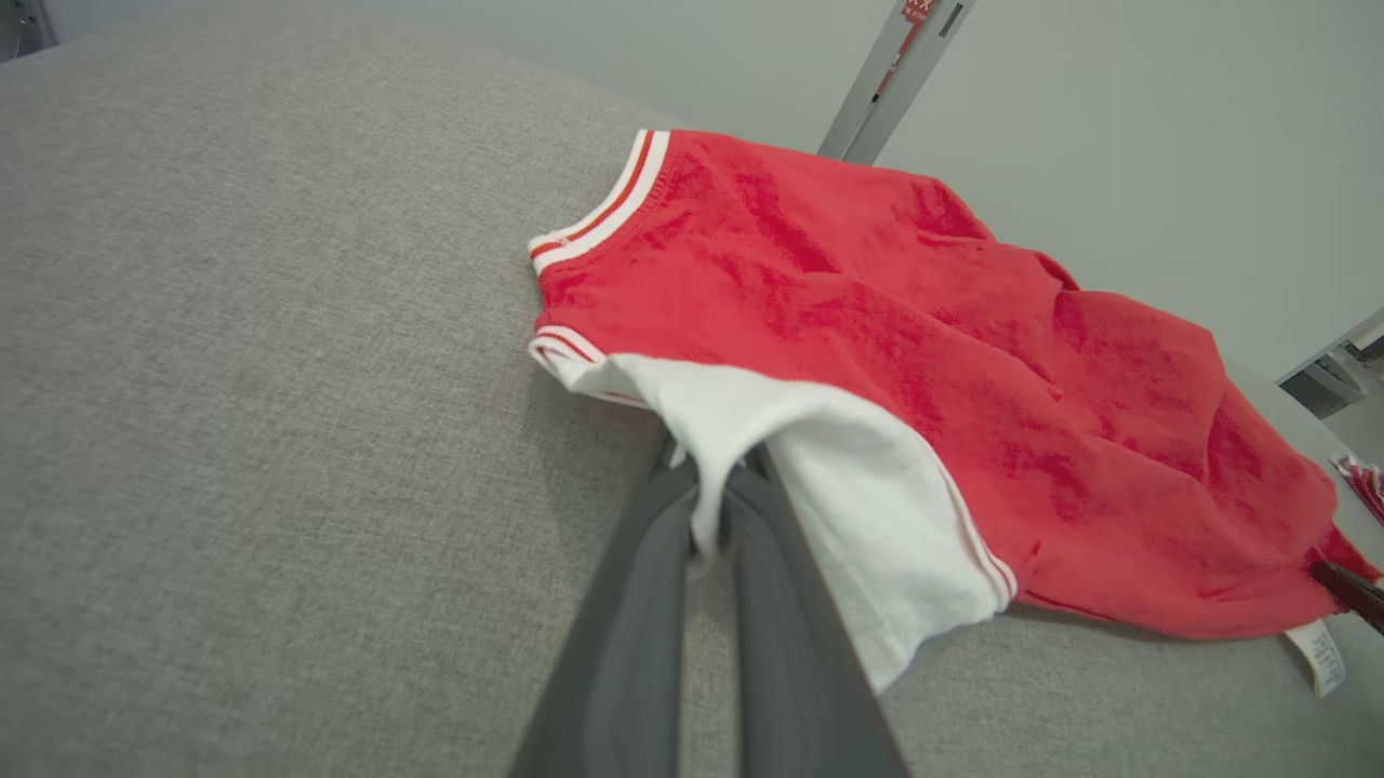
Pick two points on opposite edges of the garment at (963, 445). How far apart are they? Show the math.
True span ≈ 31.4 cm
Endpoints: (623, 174), (1204, 638)
Apparent span = √((1204 - 623)² + (638 - 174)²) = 744 px
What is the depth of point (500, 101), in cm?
29.8
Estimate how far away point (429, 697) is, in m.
0.115
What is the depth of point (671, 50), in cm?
61.2
